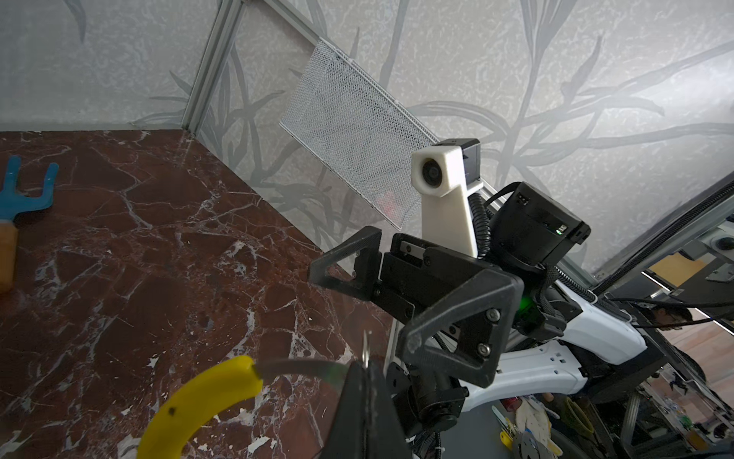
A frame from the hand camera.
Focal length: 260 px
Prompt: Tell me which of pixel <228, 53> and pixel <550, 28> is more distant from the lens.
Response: It's pixel <228, 53>.

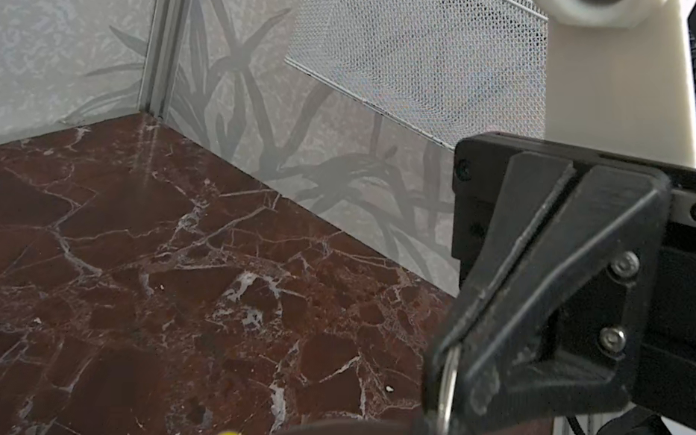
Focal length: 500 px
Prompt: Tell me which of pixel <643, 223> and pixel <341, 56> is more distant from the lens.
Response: It's pixel <341, 56>.

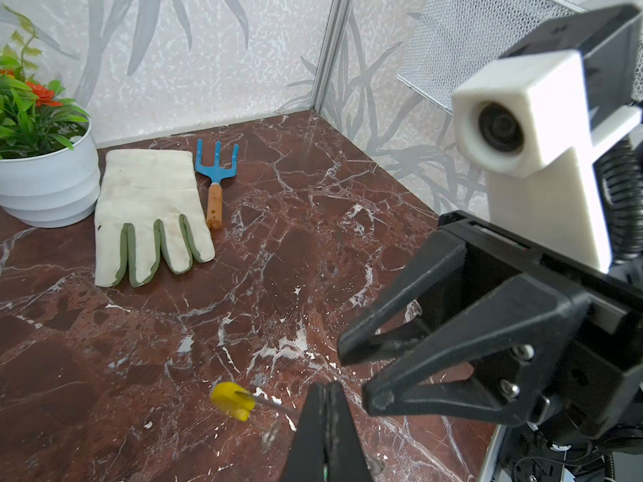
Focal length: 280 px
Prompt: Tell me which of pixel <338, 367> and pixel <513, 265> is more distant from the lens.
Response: It's pixel <338, 367>.

